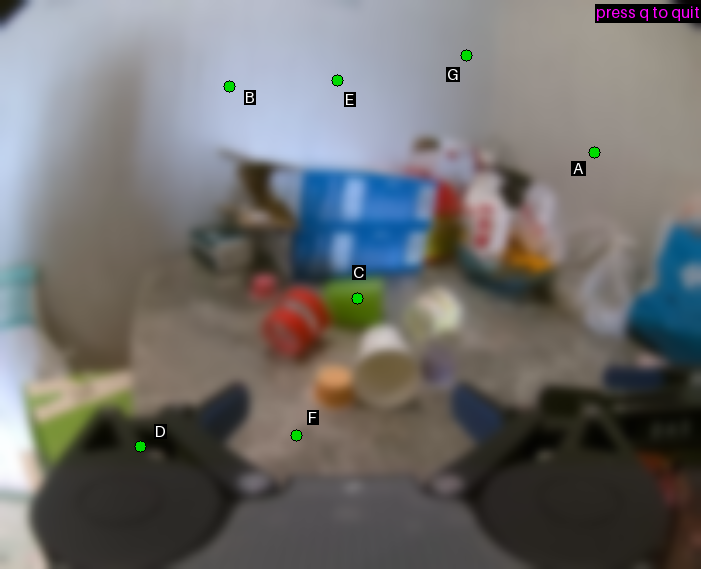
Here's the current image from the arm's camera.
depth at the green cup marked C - 445 mm.
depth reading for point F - 285 mm.
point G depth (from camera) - 811 mm.
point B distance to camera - 558 mm.
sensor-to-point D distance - 64 mm.
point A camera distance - 708 mm.
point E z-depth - 676 mm.
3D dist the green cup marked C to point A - 914 mm.
